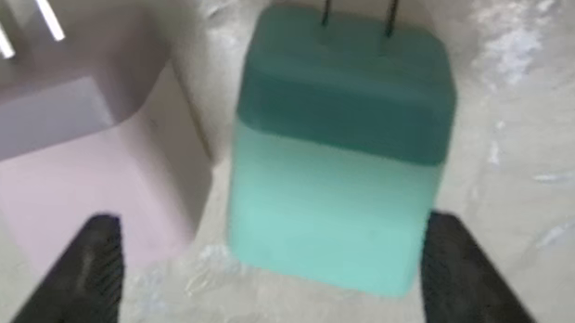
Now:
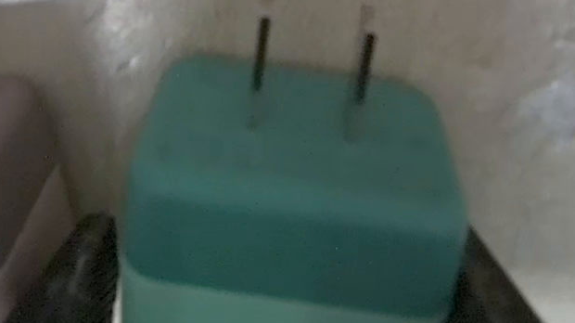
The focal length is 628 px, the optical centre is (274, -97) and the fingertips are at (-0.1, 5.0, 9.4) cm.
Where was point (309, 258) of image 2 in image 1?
[358, 121]
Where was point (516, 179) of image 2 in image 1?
[485, 104]
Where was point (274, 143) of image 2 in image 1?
[336, 52]
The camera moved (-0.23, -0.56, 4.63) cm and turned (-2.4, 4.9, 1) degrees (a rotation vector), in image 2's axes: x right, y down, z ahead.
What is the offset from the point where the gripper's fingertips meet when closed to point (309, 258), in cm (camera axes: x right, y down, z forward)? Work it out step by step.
Same point in image 1: (358, 121)
Lens distortion: small
Without the rotation = (358, 121) rotated by (2.4, -4.9, -1) degrees = (307, 89)
Disparity in y = 89 - 258 = -169 px
Pixels from centre = 89 - (-97) = 186 px
Depth = (focal length * move down - pixels from centre * move ahead) / disparity = (628 * (-0.56) - 186 * 4.63) / (-169) = (-351.68 - 861.18) / (-169) = -1212.86 / (-169) = 7.2 cm
Right of the camera ~ 0.4 cm
Down from the camera ~ 3.8 cm
Offset = (right, down, depth) - fingertips = (0.4, 3.8, 7.2) - (-0.1, 5.0, 9.4) = (0.5, -1.2, -2.2) cm
Is that point where the fingertips would close? no
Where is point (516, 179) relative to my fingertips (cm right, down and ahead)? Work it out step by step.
Same point in image 1: (485, 104)
Lens distortion: small
Without the rotation = (485, 104) rotated by (2.4, -4.9, -1) degrees = (428, 68)
Disparity in y = 68 - 179 = -111 px
Pixels from centre = 68 - (-97) = 165 px
Depth = (focal length * move down - pixels from centre * move ahead) / disparity = (628 * (-0.56) - 165 * 4.63) / (-111) = (-351.68 - 763.95) / (-111) = -1115.63 / (-111) = 10.1 cm
Right of the camera ~ 3.9 cm
Down from the camera ~ 4.2 cm
Offset = (right, down, depth) - fingertips = (3.9, 4.2, 10.1) - (-0.1, 5.0, 9.4) = (4.0, -0.8, 0.7) cm
Is that point where the fingertips would close? maybe
